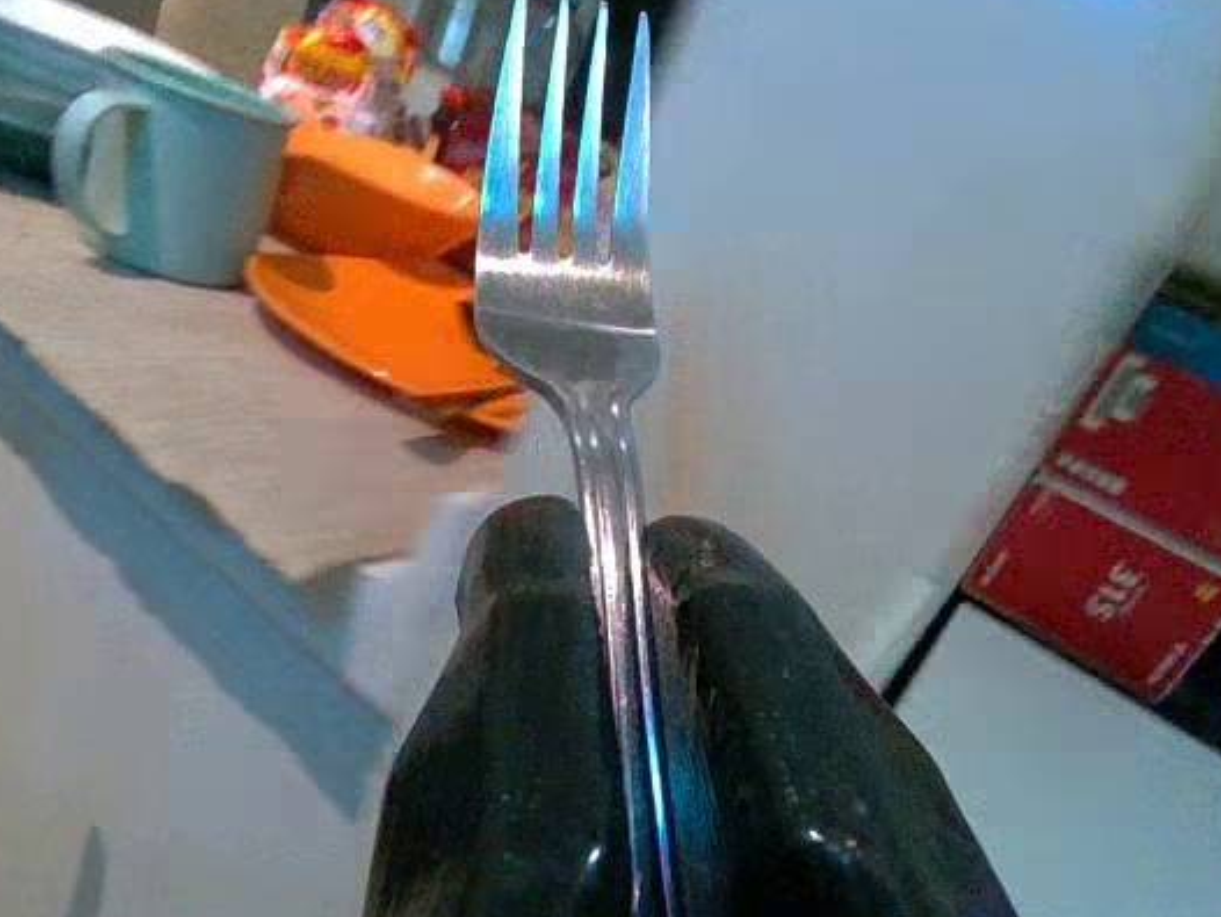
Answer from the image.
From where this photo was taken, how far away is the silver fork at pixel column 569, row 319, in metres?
About 0.127 m.
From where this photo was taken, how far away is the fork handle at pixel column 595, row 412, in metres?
About 0.116 m.
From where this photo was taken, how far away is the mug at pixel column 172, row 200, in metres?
About 0.394 m.
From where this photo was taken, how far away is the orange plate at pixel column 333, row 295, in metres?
About 0.453 m.
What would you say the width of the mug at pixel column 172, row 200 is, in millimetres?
About 92 mm.
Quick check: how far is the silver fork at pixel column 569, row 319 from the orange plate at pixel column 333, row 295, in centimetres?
About 34.8 cm.
